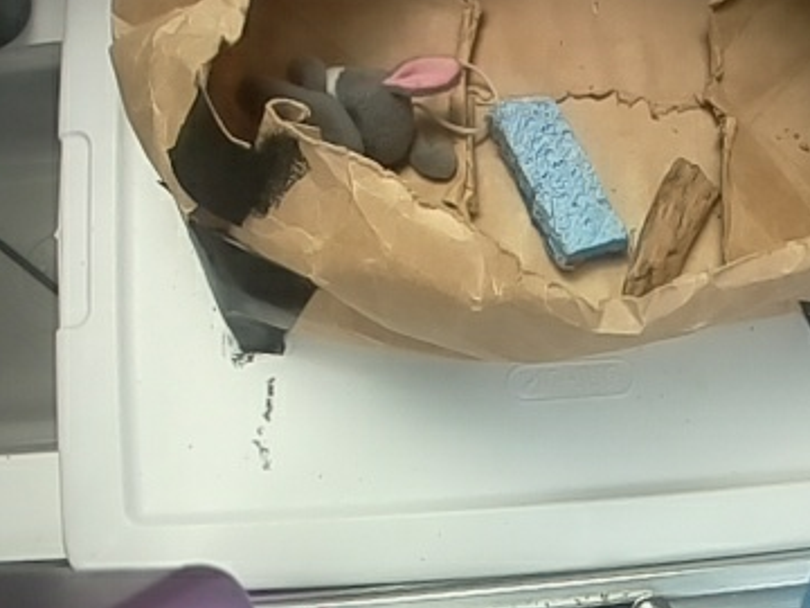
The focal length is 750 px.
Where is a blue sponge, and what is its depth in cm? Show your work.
Location: (570, 208)
Opposite edges: (519, 100), (594, 257)
Size in the image = sqrt((594 - 519)**2 + (257 - 100)**2) = 174 px
Actual size ~ 6.6 cm
Depth = focal length * actual size / size in the image = 750 * 6.6 / 174 = 28.4 cm
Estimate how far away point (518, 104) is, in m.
0.28
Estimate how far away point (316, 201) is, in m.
0.17
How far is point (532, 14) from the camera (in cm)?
30.5
